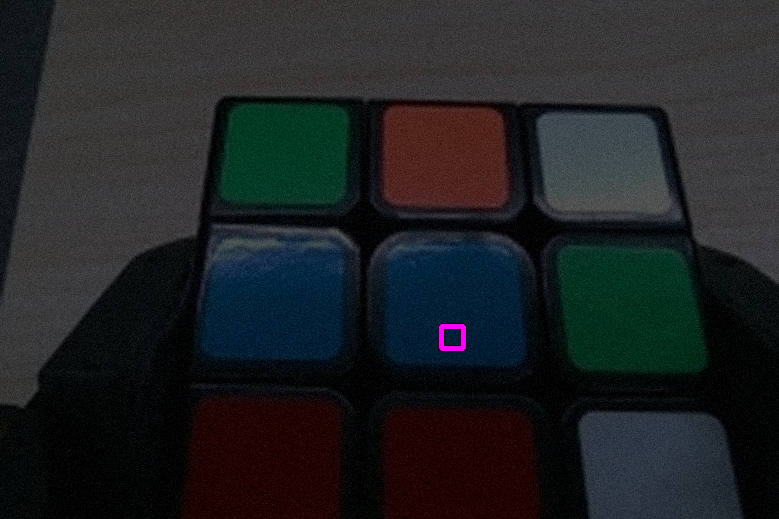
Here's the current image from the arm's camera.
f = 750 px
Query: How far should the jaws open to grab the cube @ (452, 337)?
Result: It measures about 16 mm.
